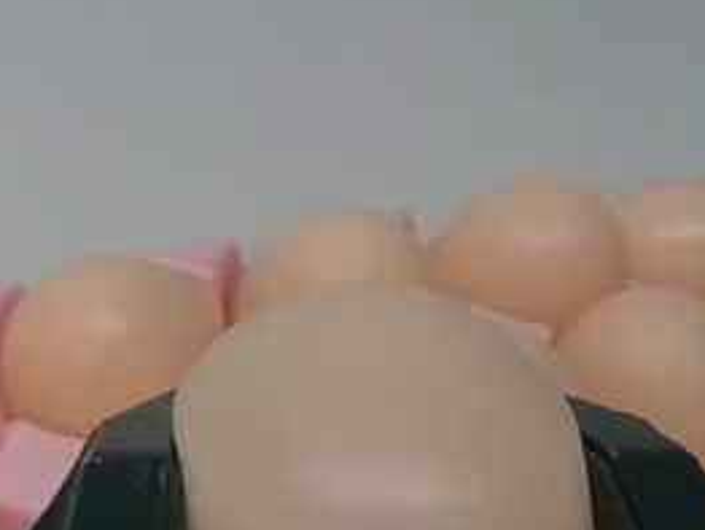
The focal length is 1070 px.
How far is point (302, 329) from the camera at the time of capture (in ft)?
0.294

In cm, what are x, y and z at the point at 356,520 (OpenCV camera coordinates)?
(0.0, 1.8, 7.3)

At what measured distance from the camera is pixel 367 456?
0.250 ft

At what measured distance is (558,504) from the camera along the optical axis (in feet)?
0.254

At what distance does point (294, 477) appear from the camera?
0.076 metres

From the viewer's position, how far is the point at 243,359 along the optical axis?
0.088 metres

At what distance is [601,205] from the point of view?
237 mm

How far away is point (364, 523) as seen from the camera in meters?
0.073

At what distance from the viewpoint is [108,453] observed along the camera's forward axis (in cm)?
8.2

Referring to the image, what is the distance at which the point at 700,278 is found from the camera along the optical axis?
242 millimetres
